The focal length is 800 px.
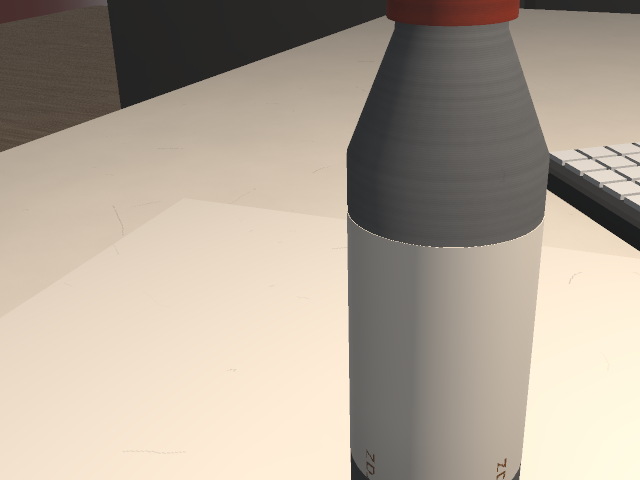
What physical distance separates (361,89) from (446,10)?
0.539 meters

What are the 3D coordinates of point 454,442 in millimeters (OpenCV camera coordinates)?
(34, 51, 204)

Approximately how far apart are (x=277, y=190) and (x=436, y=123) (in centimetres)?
30.7

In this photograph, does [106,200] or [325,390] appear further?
[106,200]

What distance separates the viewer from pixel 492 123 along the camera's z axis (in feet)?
0.577

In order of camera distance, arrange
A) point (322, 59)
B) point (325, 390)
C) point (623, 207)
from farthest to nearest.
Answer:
point (322, 59) > point (623, 207) > point (325, 390)

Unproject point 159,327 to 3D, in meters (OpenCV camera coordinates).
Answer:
(-0.066, 0.036, 0.330)

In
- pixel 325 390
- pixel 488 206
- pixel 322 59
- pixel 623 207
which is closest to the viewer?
pixel 488 206

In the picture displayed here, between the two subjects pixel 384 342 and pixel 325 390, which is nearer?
pixel 384 342

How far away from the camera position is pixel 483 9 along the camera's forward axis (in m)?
0.170

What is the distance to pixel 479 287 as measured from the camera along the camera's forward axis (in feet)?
0.611

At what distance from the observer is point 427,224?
18.0cm

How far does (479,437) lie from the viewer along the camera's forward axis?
0.671 ft

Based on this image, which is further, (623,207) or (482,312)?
(623,207)

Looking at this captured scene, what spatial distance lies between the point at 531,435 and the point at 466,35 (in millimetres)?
143

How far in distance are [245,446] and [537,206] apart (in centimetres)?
12.7

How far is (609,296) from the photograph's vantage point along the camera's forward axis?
1.128 feet

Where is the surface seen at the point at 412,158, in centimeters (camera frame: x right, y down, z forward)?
(2.0, -1.8, 17.8)

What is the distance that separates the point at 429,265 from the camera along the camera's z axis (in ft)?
0.605

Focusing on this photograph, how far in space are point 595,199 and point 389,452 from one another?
24.8cm

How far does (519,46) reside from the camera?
860 millimetres

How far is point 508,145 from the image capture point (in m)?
0.178

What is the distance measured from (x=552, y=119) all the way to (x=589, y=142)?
59mm
